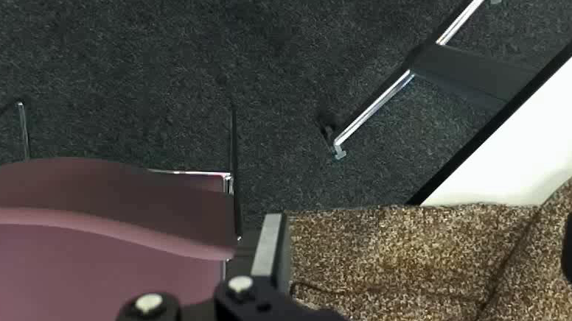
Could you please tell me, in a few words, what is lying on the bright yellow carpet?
The carpet is actually dark grey.
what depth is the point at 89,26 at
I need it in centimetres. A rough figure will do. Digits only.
118
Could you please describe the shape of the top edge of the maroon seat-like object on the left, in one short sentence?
Its top edge is gently curved.
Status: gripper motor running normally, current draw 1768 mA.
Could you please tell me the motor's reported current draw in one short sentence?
The reported current draw is 1768 mA.
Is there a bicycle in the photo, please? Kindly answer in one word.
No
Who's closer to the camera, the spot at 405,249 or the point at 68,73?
spot at 405,249
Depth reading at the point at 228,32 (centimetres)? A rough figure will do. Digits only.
122
